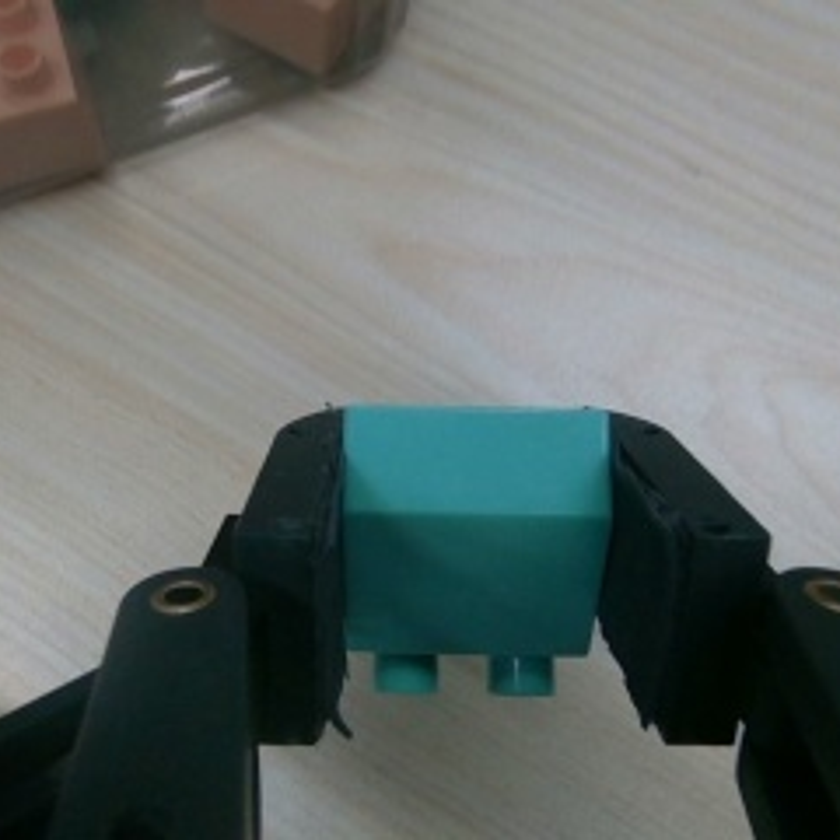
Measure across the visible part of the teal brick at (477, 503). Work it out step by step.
Physical size ≈ 3.0 cm
Opposite edges: (477, 407), (477, 652)
Size in pixels = 652 − 407 = 245 px
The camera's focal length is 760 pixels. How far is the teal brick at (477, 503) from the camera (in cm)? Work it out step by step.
Distance = focal length × physical size ÷ size in pixels = 760 × 3.0 ÷ 245 = 9.3 cm
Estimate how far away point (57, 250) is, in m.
0.164
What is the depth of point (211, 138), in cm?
17.5
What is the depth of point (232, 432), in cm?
15.2
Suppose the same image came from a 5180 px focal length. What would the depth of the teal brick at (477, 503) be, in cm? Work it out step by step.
Distance = focal length × physical size ÷ size in pixels = 5180 × 3.0 ÷ 245 = 63.4 cm
